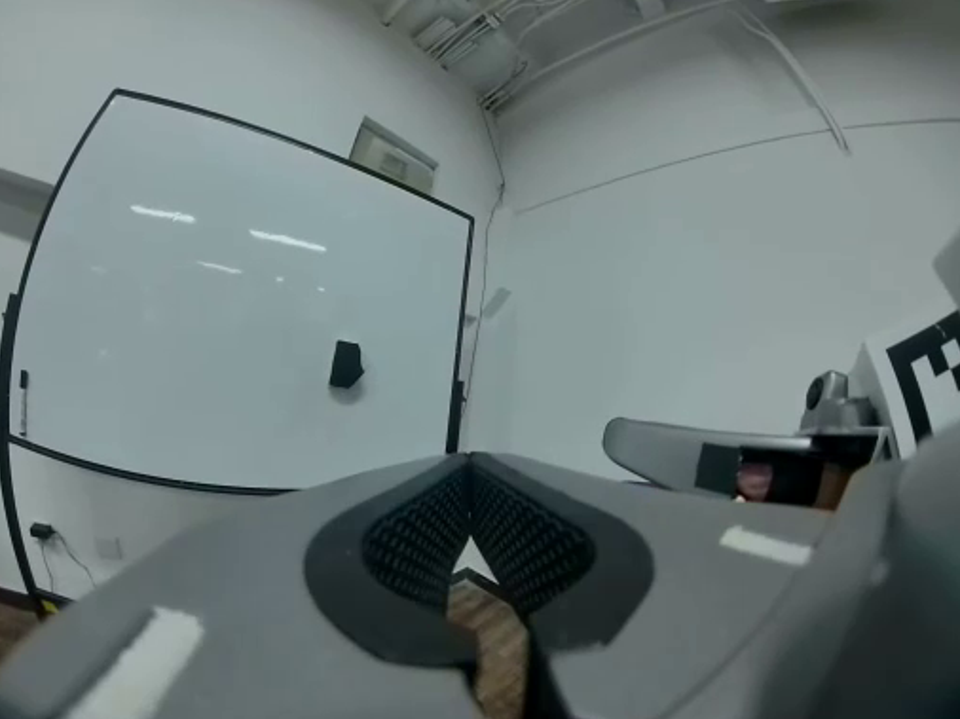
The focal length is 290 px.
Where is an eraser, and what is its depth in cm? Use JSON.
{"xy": [346, 365], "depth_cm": 66.0}
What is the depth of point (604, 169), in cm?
128.4
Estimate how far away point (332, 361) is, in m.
0.647
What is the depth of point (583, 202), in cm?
133.5
